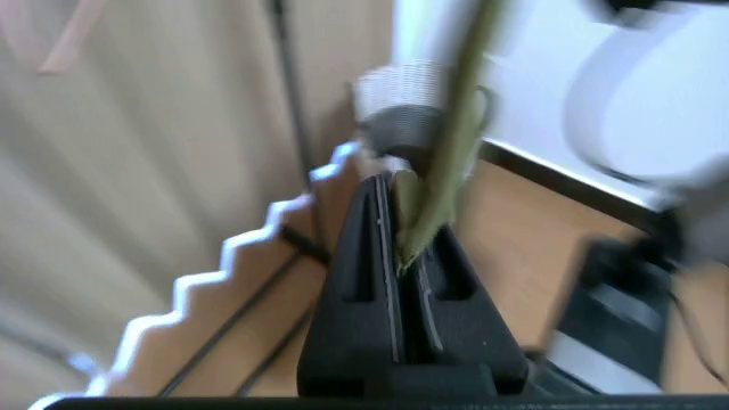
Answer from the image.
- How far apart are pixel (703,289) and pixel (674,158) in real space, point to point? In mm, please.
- About 417 mm.
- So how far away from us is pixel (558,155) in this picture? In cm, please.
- Roughly 130.5 cm from the viewpoint.
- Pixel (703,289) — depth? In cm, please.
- Pixel (703,289) sits about 113.1 cm away.
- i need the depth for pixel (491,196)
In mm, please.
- Maybe 1320 mm.
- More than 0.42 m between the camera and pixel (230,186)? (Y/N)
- Y.
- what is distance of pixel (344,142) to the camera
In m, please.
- It's roughly 1.435 m from the lens.
